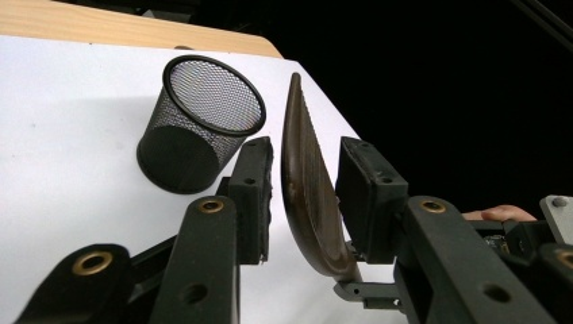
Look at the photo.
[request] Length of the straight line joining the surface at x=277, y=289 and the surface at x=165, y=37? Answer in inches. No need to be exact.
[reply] Approximately 16 in.
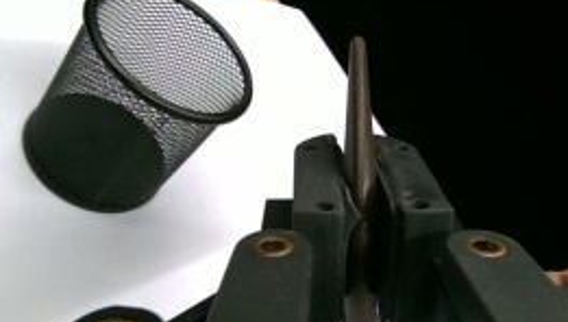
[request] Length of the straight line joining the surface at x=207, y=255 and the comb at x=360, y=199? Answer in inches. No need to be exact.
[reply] Approximately 9 in.
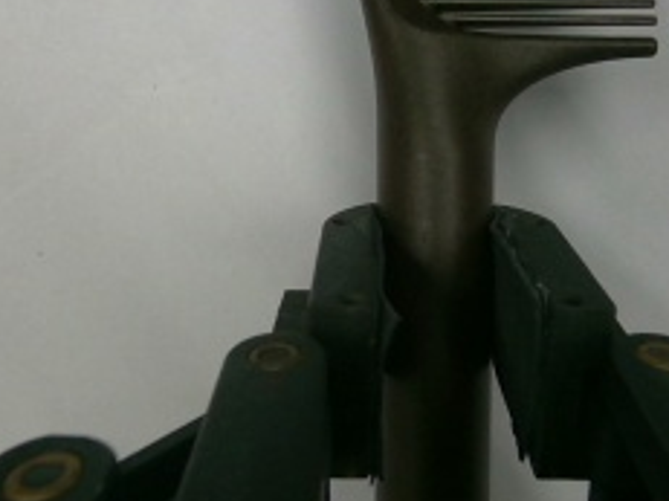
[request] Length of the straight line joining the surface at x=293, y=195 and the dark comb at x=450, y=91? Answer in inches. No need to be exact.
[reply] Approximately 2 in.
